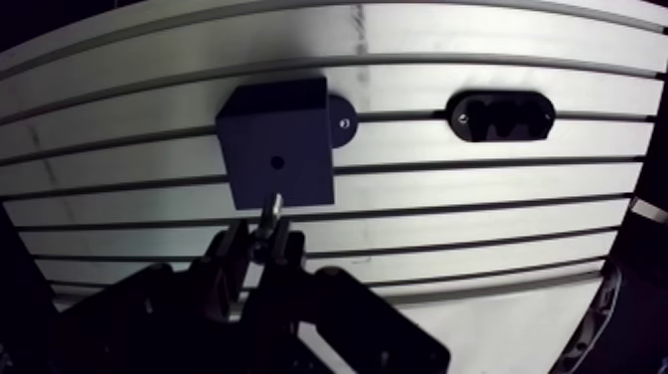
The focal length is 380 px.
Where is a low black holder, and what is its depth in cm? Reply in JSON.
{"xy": [283, 121], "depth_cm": 24.1}
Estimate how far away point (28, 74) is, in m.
0.276
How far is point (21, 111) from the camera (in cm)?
30.4
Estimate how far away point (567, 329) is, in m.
0.471
